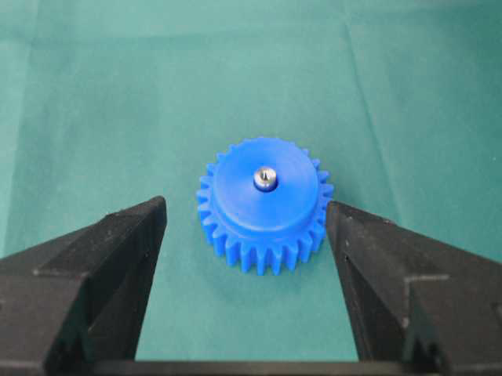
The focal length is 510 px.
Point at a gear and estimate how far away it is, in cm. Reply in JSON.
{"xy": [263, 215], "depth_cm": 27.0}
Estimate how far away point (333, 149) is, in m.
0.341
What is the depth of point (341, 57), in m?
0.377
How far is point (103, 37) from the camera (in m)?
0.387
